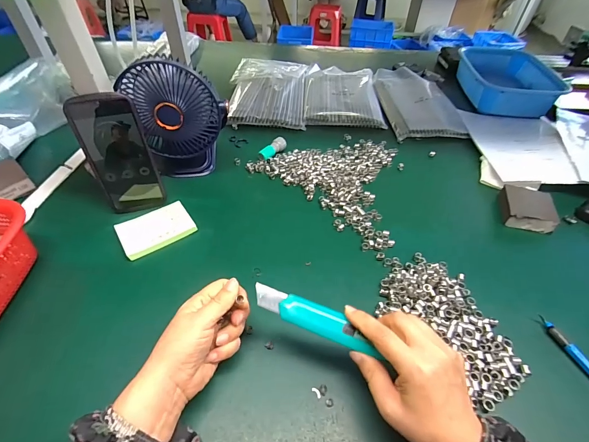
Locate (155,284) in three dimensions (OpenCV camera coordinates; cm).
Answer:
(-17.6, 8.1, 39.4)

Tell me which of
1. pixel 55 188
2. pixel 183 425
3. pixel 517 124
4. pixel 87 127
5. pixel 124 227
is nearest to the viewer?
pixel 183 425

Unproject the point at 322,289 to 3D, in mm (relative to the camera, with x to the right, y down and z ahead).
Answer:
(36, 89, 395)

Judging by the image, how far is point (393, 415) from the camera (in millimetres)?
235

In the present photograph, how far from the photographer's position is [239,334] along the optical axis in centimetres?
30.9

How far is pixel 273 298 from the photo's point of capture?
0.292 m

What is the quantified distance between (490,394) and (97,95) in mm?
557

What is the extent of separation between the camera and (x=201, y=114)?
1.613 feet

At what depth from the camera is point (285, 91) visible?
30.09 inches

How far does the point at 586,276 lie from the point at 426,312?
0.264 metres

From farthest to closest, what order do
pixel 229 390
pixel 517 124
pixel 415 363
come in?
1. pixel 517 124
2. pixel 229 390
3. pixel 415 363

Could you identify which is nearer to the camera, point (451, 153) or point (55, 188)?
point (55, 188)

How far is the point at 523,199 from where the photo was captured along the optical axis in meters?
0.485

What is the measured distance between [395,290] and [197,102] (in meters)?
0.403

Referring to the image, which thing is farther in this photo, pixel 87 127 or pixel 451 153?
pixel 451 153

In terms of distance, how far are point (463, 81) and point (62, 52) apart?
34.99 inches

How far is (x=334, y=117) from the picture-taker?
2.261 feet

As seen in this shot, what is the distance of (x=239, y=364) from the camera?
32.2 centimetres

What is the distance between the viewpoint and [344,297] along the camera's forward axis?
0.385 meters

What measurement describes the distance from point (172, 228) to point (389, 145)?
1.478 feet

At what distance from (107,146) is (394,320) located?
1.378 feet

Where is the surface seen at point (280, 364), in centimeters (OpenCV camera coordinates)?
(-1.5, 15.2, 32.4)

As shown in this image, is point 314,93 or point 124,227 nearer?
point 124,227
